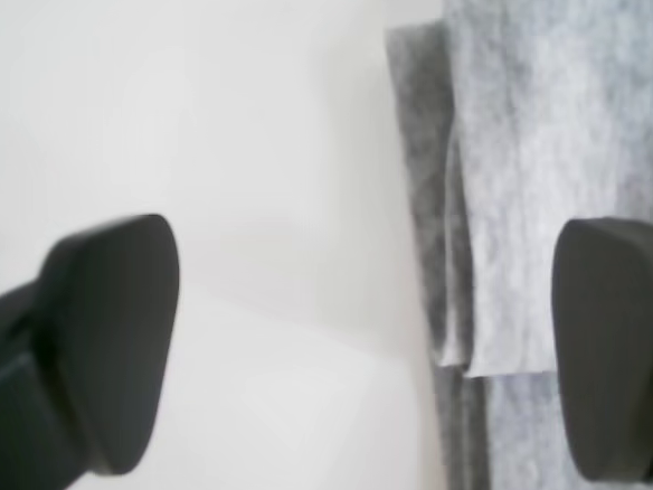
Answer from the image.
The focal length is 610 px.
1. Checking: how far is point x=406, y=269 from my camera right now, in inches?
Roughly 6.8 in from the viewpoint.
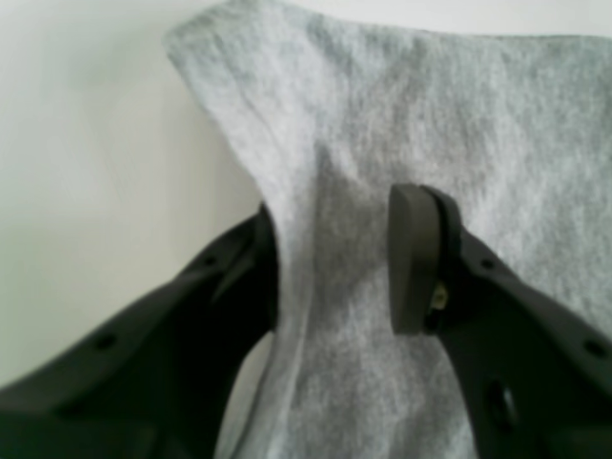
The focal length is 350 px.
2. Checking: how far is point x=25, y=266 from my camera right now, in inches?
Roughly 5.6 in from the viewpoint.
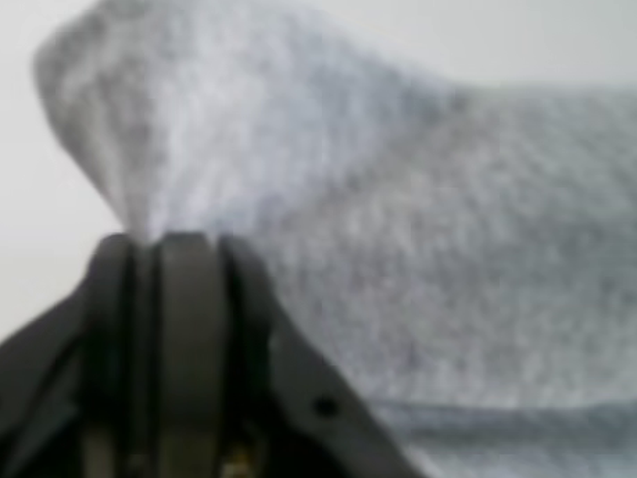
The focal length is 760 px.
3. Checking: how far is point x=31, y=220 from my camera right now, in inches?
Roughly 11.4 in from the viewpoint.
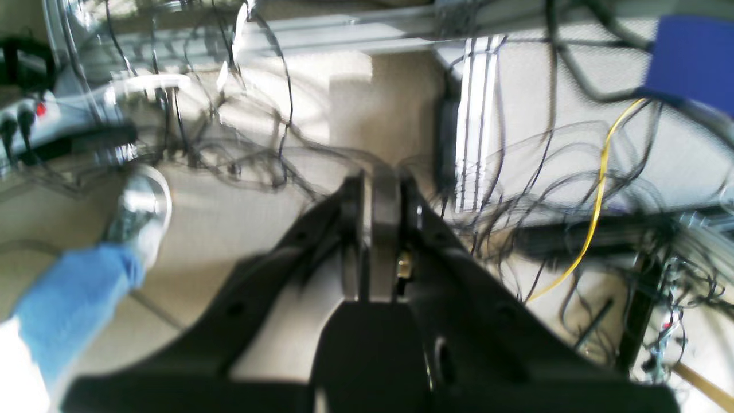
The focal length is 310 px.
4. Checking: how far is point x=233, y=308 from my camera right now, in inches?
Roughly 2.4 in from the viewpoint.
